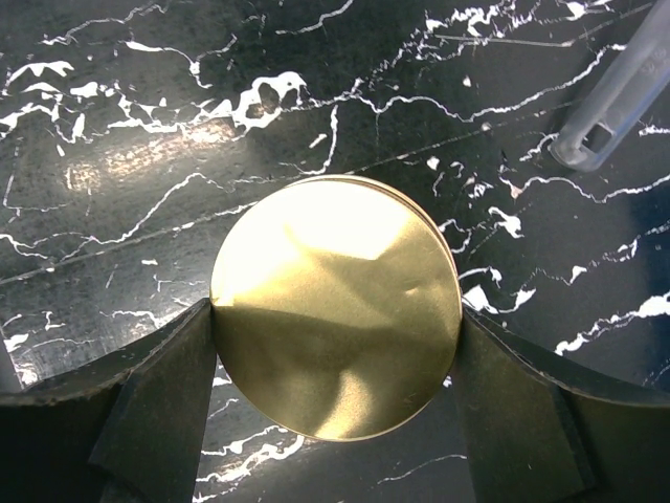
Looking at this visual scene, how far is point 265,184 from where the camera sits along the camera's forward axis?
0.23m

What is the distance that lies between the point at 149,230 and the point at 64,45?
0.11 meters

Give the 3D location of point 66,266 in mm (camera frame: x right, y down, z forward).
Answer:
(-151, 6, 225)

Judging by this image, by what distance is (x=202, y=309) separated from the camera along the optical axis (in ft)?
0.43

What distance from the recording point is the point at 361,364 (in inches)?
4.94

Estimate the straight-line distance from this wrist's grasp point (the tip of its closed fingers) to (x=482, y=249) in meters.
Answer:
0.12

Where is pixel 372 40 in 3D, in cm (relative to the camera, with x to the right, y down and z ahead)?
(1.8, -11.9, 22.5)

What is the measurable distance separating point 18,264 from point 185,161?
0.11m

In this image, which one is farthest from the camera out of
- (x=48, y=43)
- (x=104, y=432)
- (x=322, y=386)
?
(x=48, y=43)

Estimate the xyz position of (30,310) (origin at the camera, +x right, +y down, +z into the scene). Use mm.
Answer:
(-171, 30, 225)

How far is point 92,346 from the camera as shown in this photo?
22.6 cm

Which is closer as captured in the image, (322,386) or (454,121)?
(322,386)

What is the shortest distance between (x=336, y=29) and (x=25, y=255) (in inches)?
8.34

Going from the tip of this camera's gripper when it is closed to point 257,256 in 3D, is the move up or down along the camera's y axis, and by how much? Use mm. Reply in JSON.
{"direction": "up", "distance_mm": 19}

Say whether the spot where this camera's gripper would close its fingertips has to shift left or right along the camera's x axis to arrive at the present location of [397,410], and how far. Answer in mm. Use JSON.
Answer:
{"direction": "right", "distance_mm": 20}

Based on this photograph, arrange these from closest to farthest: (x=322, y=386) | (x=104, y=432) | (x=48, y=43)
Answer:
(x=104, y=432), (x=322, y=386), (x=48, y=43)

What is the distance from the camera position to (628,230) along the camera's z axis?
0.23 m

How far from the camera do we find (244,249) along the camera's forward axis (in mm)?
130

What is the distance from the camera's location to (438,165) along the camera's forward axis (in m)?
0.23

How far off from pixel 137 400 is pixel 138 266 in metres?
0.16

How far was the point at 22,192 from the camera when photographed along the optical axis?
0.22 m

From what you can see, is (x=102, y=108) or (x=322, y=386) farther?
(x=102, y=108)

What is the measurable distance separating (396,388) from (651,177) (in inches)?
8.26

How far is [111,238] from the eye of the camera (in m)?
0.23

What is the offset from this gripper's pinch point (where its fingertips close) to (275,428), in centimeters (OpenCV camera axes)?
(-3.4, 7.7, 8.1)

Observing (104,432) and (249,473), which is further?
(249,473)

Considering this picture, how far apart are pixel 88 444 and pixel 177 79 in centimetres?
20.6
